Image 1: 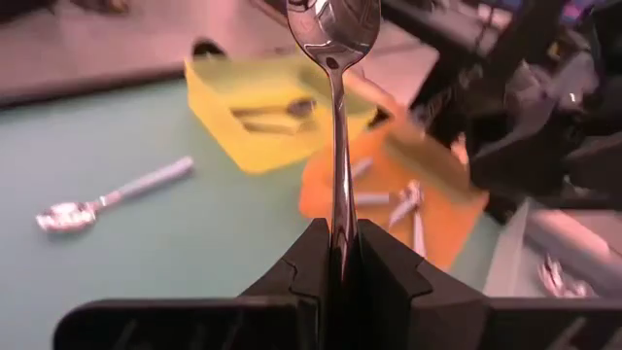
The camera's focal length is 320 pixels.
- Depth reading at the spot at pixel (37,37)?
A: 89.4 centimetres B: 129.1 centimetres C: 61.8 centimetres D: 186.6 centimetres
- D
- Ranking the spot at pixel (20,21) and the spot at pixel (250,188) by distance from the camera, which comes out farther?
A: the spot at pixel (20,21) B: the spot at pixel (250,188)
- A
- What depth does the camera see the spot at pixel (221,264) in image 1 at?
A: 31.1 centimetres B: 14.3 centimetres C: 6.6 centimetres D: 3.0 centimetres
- A
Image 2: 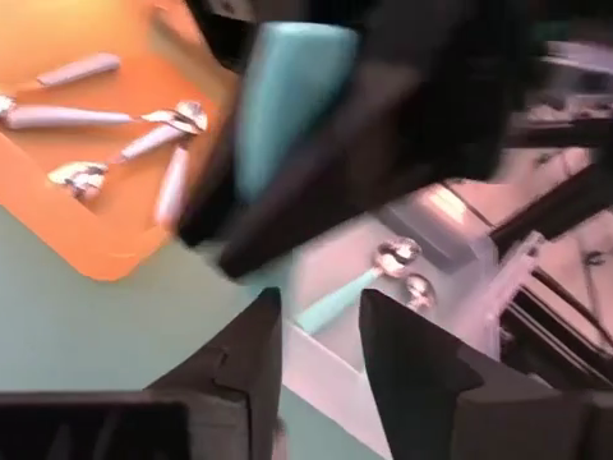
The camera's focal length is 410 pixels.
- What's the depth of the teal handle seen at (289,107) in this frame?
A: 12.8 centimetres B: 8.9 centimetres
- B
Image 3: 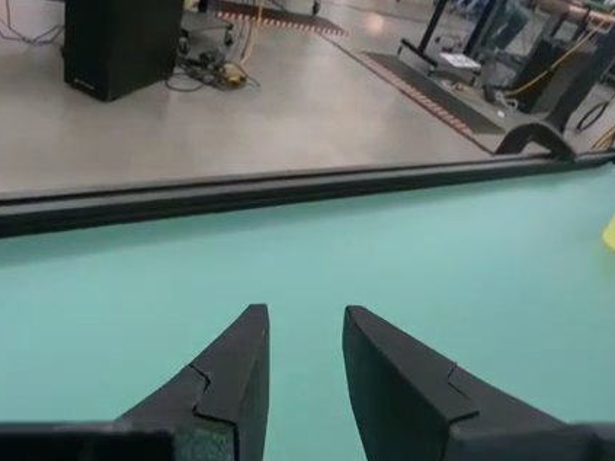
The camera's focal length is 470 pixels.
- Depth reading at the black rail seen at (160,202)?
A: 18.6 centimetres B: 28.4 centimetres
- B
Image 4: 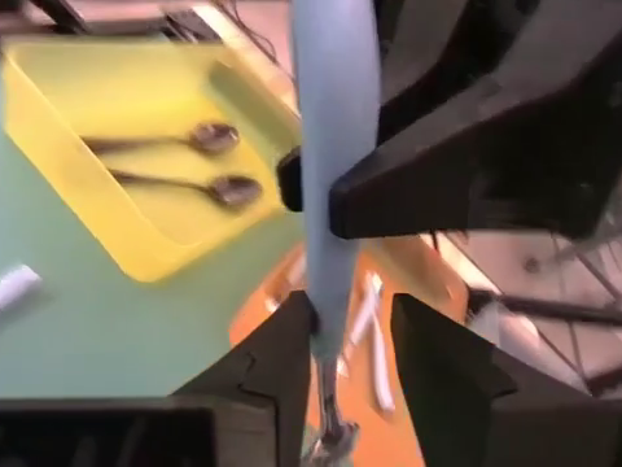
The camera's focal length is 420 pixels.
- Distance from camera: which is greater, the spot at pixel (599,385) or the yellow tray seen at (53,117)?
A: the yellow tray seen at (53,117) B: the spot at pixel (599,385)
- B
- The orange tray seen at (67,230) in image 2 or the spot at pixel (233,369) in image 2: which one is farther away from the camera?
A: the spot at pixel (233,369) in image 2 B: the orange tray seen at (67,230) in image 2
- B
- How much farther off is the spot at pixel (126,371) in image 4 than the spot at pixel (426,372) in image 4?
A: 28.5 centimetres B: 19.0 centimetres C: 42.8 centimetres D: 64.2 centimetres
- B
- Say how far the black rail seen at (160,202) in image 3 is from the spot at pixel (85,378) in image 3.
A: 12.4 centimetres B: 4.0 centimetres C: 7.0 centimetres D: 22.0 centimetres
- A
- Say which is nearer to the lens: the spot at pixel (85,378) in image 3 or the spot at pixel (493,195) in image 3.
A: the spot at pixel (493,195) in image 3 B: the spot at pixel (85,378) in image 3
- B
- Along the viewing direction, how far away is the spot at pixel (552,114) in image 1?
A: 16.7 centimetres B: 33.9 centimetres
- A
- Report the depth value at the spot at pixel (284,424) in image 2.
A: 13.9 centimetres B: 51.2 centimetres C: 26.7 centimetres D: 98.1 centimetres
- C
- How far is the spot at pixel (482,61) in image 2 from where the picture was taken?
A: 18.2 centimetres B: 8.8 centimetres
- B
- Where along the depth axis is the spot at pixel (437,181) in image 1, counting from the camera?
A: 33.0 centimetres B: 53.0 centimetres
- B
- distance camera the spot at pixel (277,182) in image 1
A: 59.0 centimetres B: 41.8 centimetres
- B
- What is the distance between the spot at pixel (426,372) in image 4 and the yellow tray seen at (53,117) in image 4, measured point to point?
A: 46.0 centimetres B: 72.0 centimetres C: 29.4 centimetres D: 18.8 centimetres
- C
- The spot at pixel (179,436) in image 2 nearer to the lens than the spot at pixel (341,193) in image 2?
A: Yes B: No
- A
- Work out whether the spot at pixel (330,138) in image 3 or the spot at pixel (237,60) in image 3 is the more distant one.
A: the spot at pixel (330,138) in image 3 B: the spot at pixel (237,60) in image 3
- B
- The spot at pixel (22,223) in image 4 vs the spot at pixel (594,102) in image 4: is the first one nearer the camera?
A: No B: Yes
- A
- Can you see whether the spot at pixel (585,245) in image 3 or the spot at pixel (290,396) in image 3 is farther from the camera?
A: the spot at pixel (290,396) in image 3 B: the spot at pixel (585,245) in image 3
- B
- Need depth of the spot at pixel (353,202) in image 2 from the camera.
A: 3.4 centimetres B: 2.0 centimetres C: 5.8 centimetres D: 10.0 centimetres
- D
